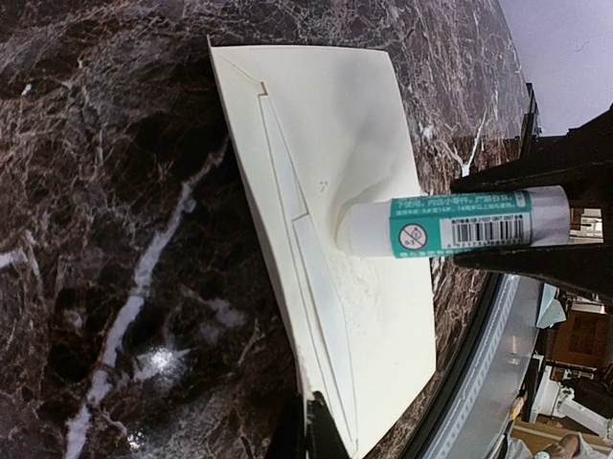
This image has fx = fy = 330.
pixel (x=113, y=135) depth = 8cm
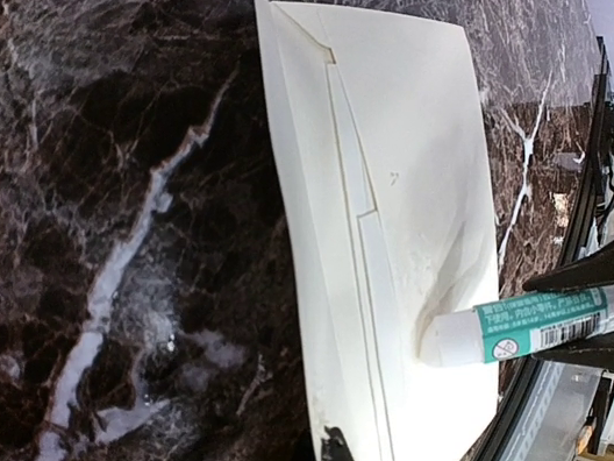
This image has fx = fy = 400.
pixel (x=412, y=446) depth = 15cm
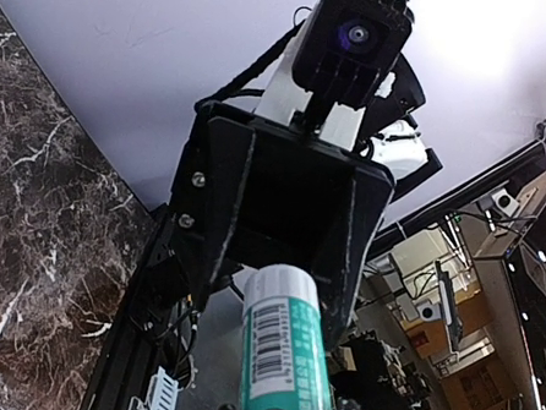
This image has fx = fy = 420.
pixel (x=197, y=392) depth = 55cm
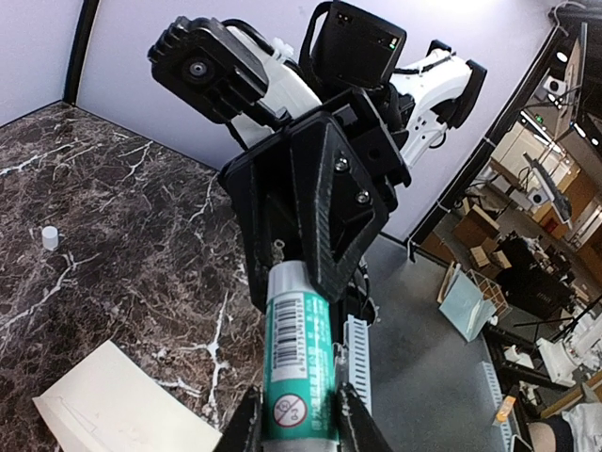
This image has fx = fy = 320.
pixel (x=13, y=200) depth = 37cm
